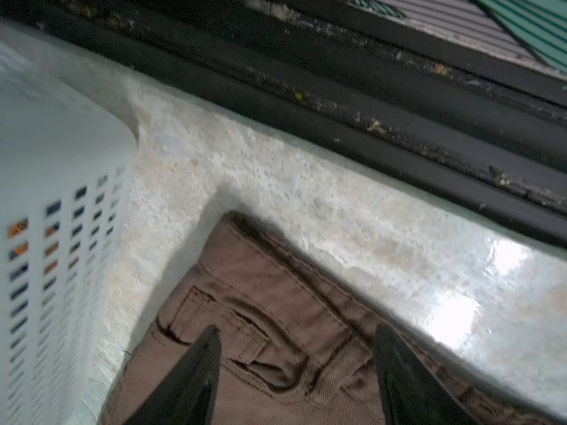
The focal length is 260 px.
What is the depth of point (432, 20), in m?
0.138
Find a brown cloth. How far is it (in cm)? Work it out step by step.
Position in the image: (298, 328)
Edge pixels: (155, 318), (384, 318)
Apparent span = 384 - 155 = 229 px
True span ≈ 15.0 cm
Distance = focal length · true span / apparent span = 260 · 15.0 / 229 = 17.0 cm
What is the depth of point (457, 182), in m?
0.135
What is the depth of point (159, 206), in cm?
17.2
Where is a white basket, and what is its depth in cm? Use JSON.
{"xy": [28, 155], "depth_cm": 9.3}
